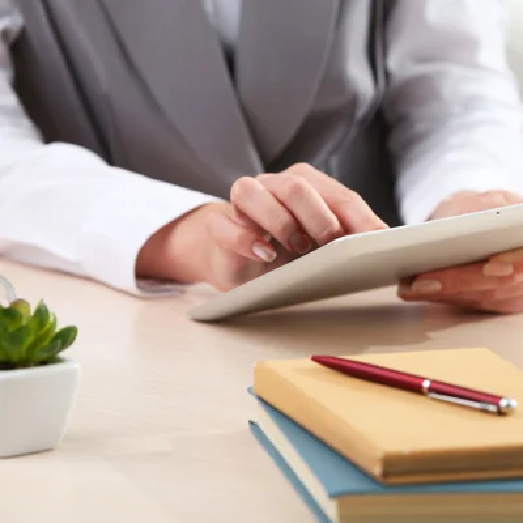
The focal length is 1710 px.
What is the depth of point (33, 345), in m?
0.912
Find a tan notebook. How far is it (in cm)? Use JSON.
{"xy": [436, 424], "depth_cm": 83.1}
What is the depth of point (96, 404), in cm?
103.0
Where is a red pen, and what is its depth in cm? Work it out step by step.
Pixel: (419, 385)
Edge pixels: (311, 358), (513, 408)
Size in the image = sqrt((513 - 311)^2 + (408 - 358)^2) = 208 px
True size ≈ 10.7 cm
Distance from the camera = focal length * true size / size in the image = 1710 * 10.7 / 208 = 88.0 cm
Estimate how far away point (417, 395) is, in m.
0.883
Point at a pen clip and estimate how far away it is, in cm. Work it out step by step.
Pixel: (466, 402)
Edge pixels: (426, 394), (498, 409)
Size in the image = sqrt((498 - 426)^2 + (409 - 394)^2) = 74 px
True size ≈ 3.7 cm
Distance from the camera = focal length * true size / size in the image = 1710 * 3.7 / 74 = 85.5 cm
